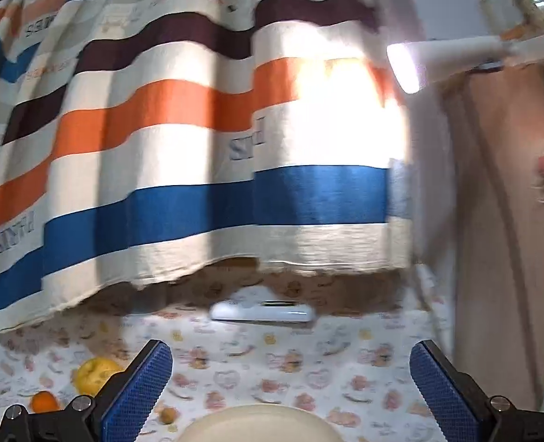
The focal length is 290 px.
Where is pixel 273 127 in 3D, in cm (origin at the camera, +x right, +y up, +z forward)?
(0.1, 10.6, 31.3)

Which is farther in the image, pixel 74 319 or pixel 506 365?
pixel 74 319

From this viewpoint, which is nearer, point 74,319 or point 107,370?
point 107,370

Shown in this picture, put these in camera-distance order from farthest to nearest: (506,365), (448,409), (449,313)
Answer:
1. (449,313)
2. (506,365)
3. (448,409)

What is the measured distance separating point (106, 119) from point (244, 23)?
26.9cm

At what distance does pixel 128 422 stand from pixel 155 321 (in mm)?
335

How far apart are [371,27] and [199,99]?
0.246 metres

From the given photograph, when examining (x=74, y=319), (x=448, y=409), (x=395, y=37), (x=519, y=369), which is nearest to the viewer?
(x=448, y=409)

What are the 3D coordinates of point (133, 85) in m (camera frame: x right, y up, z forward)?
(-0.188, 0.190, 0.326)

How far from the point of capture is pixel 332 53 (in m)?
0.302

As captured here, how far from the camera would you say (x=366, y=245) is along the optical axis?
0.299m

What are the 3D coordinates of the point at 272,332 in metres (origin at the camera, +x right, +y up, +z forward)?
(-0.001, -0.146, 0.355)

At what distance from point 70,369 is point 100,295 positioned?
0.511 feet

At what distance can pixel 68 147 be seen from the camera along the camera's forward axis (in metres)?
0.299

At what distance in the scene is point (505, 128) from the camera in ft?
0.758

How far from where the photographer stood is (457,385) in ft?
0.201

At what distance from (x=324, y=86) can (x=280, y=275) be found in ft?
1.029

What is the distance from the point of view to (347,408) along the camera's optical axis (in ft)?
1.090

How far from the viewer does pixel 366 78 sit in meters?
0.300

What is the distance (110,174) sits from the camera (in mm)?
342

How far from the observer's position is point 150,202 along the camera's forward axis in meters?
0.310

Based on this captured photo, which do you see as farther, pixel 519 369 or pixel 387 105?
pixel 387 105

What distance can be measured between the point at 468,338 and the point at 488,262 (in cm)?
10.7
